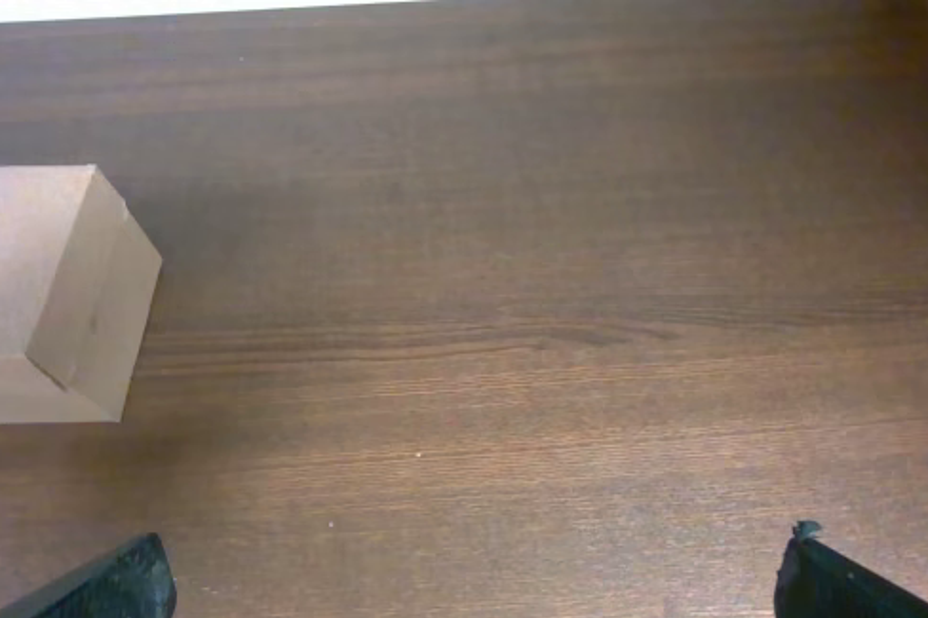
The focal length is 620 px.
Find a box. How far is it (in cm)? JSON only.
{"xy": [14, 253], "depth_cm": 34.6}
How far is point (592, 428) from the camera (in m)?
0.409
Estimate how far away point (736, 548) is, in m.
0.372
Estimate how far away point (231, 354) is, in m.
0.433
